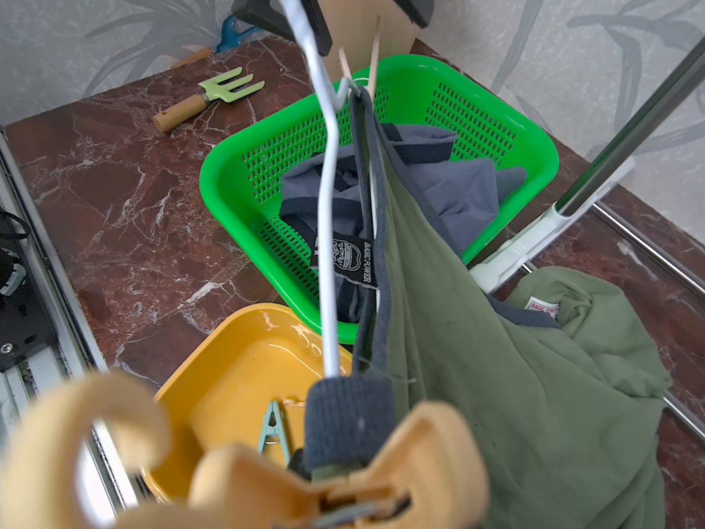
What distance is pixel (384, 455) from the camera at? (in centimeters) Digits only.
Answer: 6.8
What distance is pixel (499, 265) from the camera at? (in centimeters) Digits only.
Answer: 39.0
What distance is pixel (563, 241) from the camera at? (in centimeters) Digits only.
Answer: 47.4
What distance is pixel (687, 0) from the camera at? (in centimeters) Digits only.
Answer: 42.5
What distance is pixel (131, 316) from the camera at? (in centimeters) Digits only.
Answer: 35.8
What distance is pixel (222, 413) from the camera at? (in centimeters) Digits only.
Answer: 31.7
